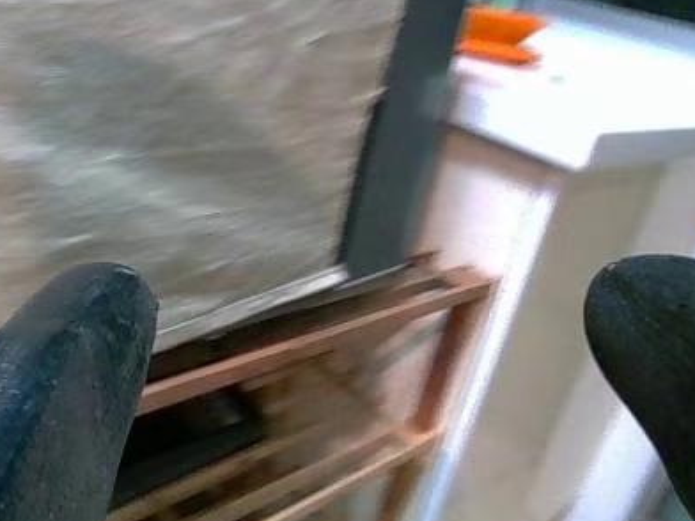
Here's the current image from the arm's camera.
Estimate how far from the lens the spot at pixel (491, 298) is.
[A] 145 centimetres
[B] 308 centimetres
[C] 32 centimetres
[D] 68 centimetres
D
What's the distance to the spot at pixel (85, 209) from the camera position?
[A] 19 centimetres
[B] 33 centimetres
B
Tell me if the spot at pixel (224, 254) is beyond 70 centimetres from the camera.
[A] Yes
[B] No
B
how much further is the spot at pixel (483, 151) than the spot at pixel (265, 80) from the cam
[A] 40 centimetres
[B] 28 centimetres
B
